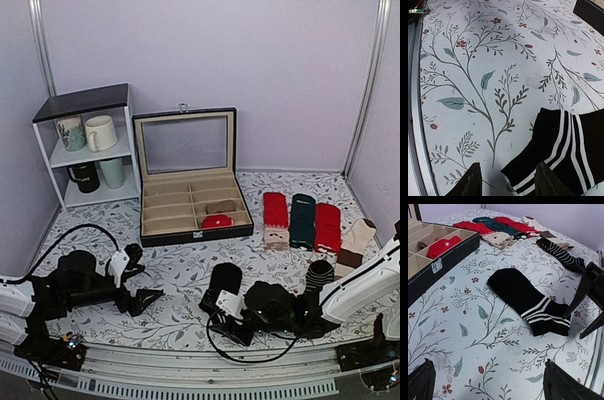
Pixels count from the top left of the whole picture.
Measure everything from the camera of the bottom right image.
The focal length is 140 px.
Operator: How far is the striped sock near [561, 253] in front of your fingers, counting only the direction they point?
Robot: 36.2cm
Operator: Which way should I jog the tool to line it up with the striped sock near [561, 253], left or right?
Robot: Right
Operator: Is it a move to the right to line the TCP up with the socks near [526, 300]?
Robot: Yes
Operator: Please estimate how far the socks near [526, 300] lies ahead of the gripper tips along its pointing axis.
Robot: 16.6cm
